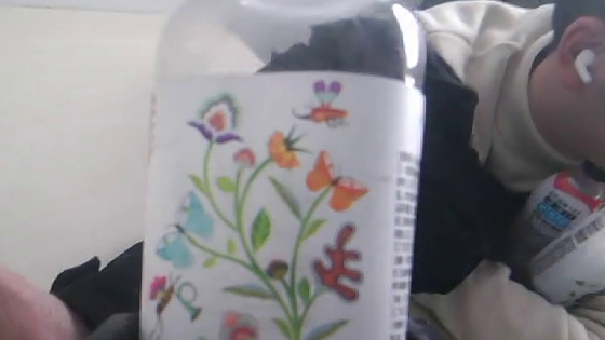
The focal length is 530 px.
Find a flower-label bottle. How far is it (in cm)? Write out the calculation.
Position in the image: (288, 105)
Edges: (146, 231), (412, 247)
Size in pixels = √((412 − 146)² + (247 − 231)²) = 266 px
Real size ≈ 5.0 cm
Distance = focal length × real size / size in pixels = 530 × 5.0 / 266 = 10.0 cm
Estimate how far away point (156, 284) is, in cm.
9.7
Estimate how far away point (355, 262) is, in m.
0.09
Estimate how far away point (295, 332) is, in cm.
9.0
